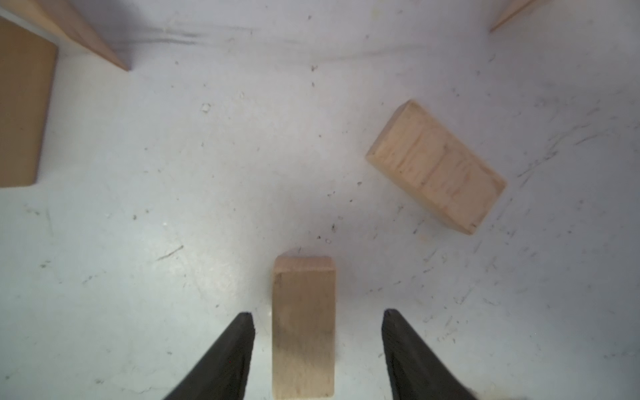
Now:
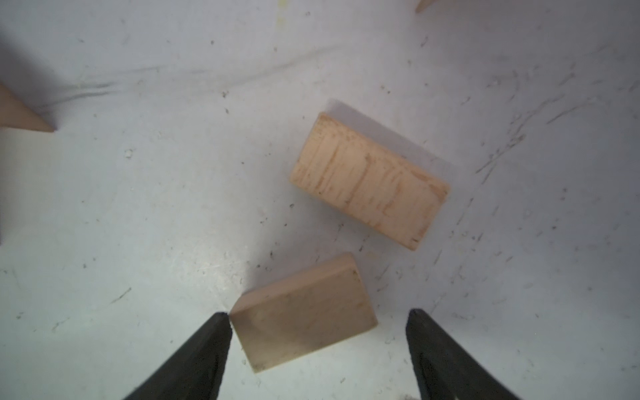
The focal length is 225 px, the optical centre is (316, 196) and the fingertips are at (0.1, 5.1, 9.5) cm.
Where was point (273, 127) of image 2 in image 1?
[354, 107]
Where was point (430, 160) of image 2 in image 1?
[484, 160]
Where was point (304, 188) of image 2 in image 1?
[386, 165]
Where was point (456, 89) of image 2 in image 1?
[511, 103]
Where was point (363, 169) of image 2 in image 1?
[440, 156]
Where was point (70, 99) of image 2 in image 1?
[152, 42]
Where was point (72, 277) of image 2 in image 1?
[118, 228]
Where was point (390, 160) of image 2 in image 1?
[463, 152]
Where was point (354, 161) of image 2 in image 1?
[434, 148]
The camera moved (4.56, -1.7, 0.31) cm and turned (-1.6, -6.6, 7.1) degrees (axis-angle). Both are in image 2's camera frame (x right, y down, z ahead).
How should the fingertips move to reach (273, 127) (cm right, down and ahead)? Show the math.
In image 1: (354, 107)
Lens distortion: small
With the camera's turn undone = (354, 107) rotated by (1.6, 6.6, -7.1) degrees = (370, 92)
Shift in x = 370 − 273 = 97 px
Pixels from centre = 370 − 316 = 54 px
Depth = (focal length × move right − pixels from centre × move ahead) ÷ shift = (225 × 4.56 − 54 × 0.31) ÷ 97 = (1026 − 16.74) ÷ 97 = 1009.26 ÷ 97 = 10.4 cm
Right of the camera ≈ -2.0 cm
Down from the camera ≈ -3.0 cm
From the fingertips = (right, down, depth) − fingertips = (-2.0, -3.0, 10.4) − (0.1, 5.1, 9.5) = (-2.1, -8.1, 0.9) cm
Would closing now pinch that exact spot? no
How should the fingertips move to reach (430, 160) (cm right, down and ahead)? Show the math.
In image 1: (484, 160)
Lens distortion: small
With the camera's turn undone = (484, 160) rotated by (1.6, 6.6, -7.1) degrees = (523, 125)
Shift in x = 523 − 430 = 93 px
Pixels from centre = 523 − 316 = 207 px
Depth = (focal length × move right − pixels from centre × move ahead) ÷ shift = (225 × 4.56 − 207 × 0.31) ÷ 93 = (1026 − 64.17) ÷ 93 = 961.83 ÷ 93 = 10.3 cm
Right of the camera = (x − centre x) × depth ÷ focal length = (430 − 316) × 10.3 ÷ 225 = 5.2 cm
Down from the camera = (y − centre y) × depth ÷ focal length = (160 − 196) × 10.3 ÷ 225 = -1.6 cm
From the fingertips = (right, down, depth) − fingertips = (5.2, -1.6, 10.3) − (0.1, 5.1, 9.5) = (5.1, -6.7, 0.8) cm
Would closing now pinch that exact spot? no
